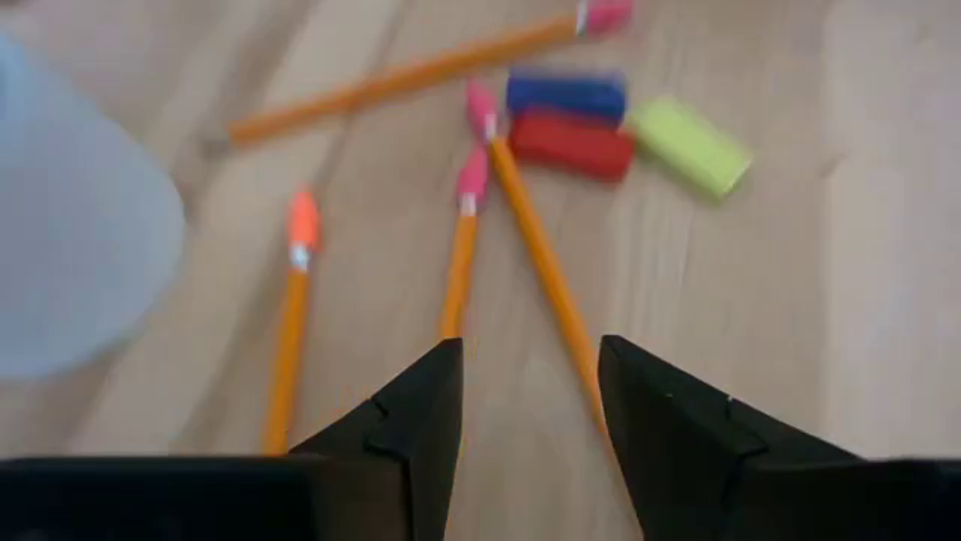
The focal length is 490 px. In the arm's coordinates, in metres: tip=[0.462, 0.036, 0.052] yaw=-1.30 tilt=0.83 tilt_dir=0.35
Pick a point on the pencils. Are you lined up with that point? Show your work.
Pencils: pixel (533, 256)
Spot straight below the gripper: (528, 403)
Gap right in the picture ≈ 0.004 m
Gap up in the picture ≈ 0.051 m
Picture right, in the arm's axes = (cos(yaw), sin(yaw)) = (cos(-1.30), sin(-1.30)) = (0.267, -0.964)
Picture up, in the arm's axes = (-sin(yaw), cos(yaw)) = (0.964, 0.267)
Move = gap right × picture right + gap up × picture up = 0.004 × (0.267, -0.964) + 0.051 × (0.964, 0.267) = (0.050, 0.010) m
Target = tip + move = (0.462, 0.036) + (0.050, 0.010) = (0.512, 0.046) m
Distance to move = √(0.050² + 0.010²) = 0.051 m
Lined up (within 0.02 m)? 0.051 ≥ 0.02, so no
